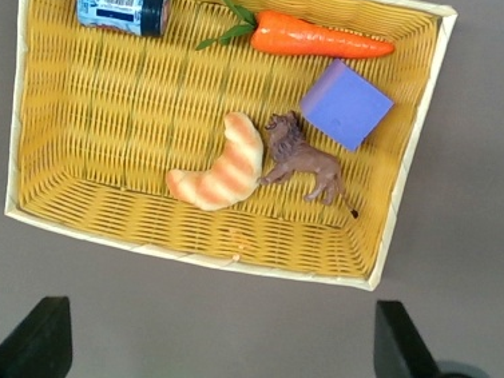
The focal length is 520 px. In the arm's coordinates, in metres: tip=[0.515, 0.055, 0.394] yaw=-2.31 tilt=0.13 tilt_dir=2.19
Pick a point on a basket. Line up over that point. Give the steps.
Basket: at (115, 108)
Going straight down, the gripper lands at: (258, 92)
Gap right in the image ≈ -0.152 m
Gap up in the image ≈ -0.017 m
Image right, in the arm's axes = (cos(yaw), sin(yaw)) = (cos(-2.31), sin(-2.31)) = (-0.674, -0.739)
Image up, in the arm's axes = (-sin(yaw), cos(yaw)) = (0.739, -0.674)
Move = gap right × image right + gap up × image up = -0.152 × (-0.674, -0.739) + (-0.017) × (0.739, -0.674) = (0.090, 0.124) m
Goal = tip + move = (0.515, 0.055) + (0.090, 0.124) = (0.605, 0.179) m
Distance to move = √(0.090² + 0.124²) = 0.153 m
Already lined up (within 0.02 m)? 0.153 ≥ 0.02, so no
